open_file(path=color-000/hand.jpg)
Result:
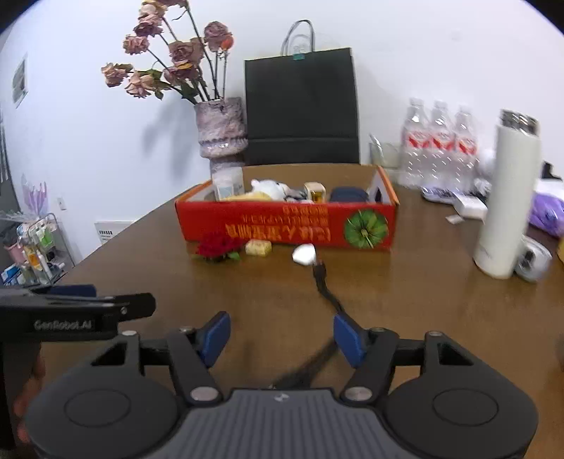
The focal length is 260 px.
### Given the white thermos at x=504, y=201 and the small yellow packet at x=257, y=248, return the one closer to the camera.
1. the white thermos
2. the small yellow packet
1.

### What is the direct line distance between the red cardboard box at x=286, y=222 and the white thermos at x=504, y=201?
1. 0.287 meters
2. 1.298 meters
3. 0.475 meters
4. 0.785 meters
1.

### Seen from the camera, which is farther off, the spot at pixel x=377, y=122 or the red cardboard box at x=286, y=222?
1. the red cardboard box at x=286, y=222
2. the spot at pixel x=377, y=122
2.

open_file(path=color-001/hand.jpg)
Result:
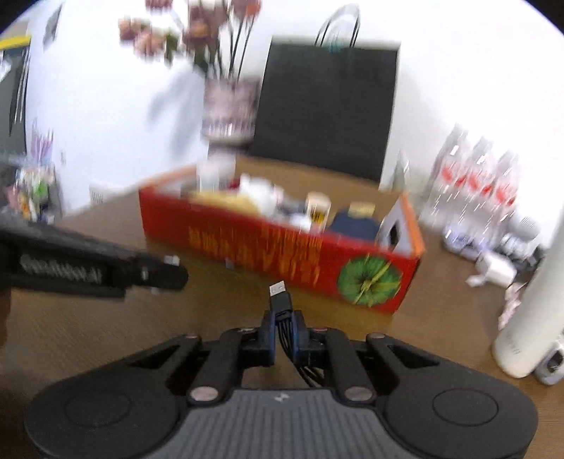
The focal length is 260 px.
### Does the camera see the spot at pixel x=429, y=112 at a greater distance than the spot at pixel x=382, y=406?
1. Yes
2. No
1.

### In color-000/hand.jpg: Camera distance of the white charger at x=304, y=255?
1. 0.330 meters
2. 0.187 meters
1.

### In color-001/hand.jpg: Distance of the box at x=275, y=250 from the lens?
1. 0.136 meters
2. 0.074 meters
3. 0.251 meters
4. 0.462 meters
3.

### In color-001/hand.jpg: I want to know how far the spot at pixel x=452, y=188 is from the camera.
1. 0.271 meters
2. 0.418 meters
2.

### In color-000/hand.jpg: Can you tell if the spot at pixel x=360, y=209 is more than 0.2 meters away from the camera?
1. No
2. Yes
2.

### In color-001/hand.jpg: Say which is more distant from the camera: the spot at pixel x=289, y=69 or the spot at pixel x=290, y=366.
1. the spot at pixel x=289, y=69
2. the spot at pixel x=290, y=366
1.

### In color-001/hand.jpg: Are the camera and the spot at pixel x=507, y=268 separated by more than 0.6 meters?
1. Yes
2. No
2.

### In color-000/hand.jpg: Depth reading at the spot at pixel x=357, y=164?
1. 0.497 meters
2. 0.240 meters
1.

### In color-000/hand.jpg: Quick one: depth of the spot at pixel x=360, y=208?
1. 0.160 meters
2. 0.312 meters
2.

